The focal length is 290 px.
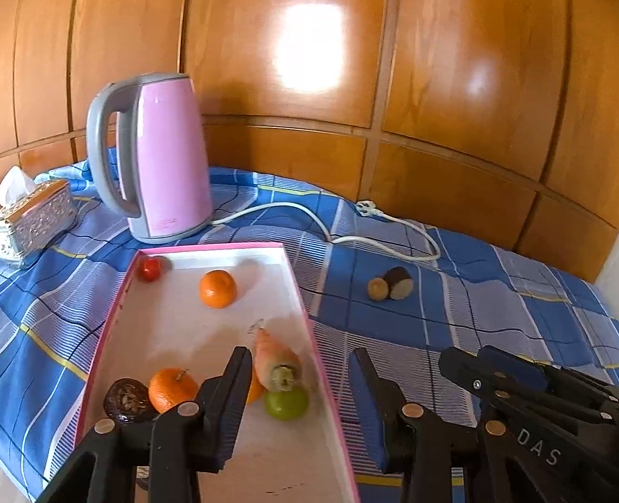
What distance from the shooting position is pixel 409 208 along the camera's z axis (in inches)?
21.36

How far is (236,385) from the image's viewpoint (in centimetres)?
8.9

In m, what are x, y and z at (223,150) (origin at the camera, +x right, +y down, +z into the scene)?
(-0.168, -0.206, 0.534)

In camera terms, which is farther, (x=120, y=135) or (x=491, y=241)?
(x=491, y=241)

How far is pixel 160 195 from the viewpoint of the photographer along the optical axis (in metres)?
0.346

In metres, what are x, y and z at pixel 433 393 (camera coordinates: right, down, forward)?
(0.119, 0.131, 0.230)

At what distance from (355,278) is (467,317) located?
16.1 centimetres

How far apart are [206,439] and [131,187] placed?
1.187ft

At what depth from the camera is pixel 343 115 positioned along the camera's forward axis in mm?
476

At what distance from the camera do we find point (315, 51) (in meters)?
0.416

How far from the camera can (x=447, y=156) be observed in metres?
0.479

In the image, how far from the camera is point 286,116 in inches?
19.23

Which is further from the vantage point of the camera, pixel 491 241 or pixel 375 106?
pixel 491 241

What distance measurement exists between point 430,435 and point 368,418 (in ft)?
0.072

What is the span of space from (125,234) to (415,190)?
20.60 inches

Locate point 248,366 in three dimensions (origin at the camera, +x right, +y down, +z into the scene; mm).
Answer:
(-24, 45, 105)

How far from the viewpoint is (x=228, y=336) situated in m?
0.255

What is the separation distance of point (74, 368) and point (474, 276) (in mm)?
539

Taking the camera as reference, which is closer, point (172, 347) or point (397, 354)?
point (172, 347)

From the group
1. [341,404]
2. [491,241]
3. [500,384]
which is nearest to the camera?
[500,384]

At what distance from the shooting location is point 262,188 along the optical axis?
1.764 feet

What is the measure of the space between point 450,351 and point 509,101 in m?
0.522

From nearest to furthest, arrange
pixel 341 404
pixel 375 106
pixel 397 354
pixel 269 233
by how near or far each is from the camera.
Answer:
pixel 341 404, pixel 397 354, pixel 269 233, pixel 375 106
